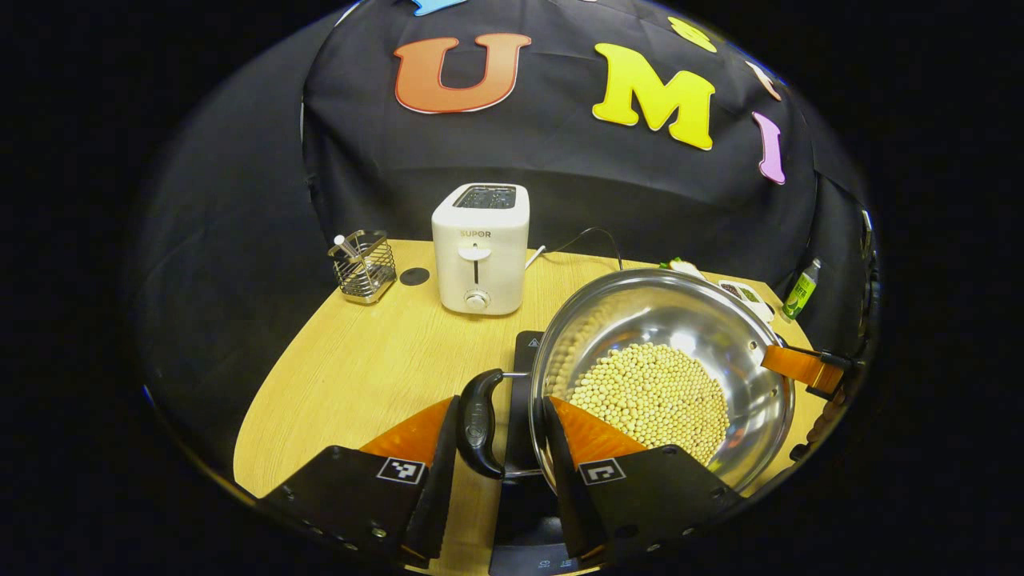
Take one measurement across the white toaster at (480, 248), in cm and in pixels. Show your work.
Real span: about 10.7 cm
Edge pixels: (434, 246), (526, 250)
Span in pixels = sqrt((526 - 434)^2 + (250 - 246)^2) = 92 px
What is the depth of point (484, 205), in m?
0.297
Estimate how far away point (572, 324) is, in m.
0.182
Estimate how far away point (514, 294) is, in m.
0.331
